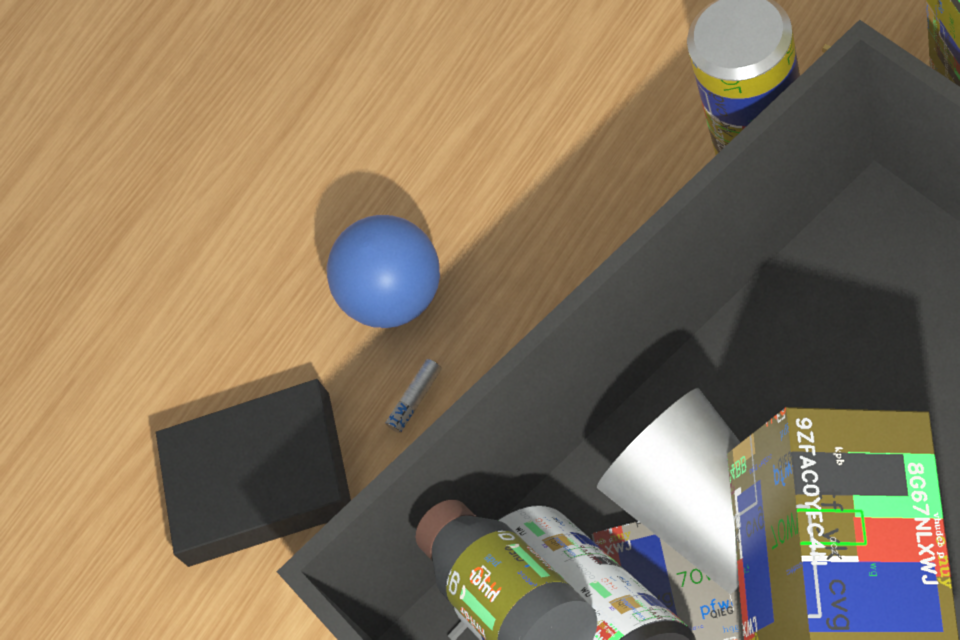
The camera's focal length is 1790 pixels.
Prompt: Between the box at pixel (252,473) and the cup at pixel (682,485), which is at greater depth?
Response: The box.

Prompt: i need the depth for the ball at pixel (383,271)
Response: 980 mm.

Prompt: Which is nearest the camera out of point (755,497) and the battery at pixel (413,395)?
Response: Point (755,497).

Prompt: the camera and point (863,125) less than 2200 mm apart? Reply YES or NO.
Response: YES.

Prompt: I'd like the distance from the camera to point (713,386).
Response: 962 mm.

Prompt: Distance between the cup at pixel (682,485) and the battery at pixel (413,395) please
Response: 203 mm.

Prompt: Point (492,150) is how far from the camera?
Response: 1070 mm.

